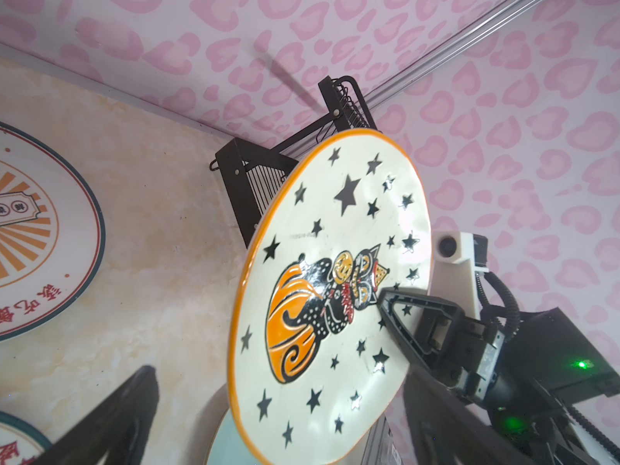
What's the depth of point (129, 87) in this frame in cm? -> 37.0 centimetres.
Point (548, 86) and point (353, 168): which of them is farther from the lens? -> Point (548, 86).
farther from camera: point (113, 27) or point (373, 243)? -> Point (113, 27).
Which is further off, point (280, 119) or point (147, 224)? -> Point (280, 119).
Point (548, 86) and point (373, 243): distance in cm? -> 66.0 centimetres.
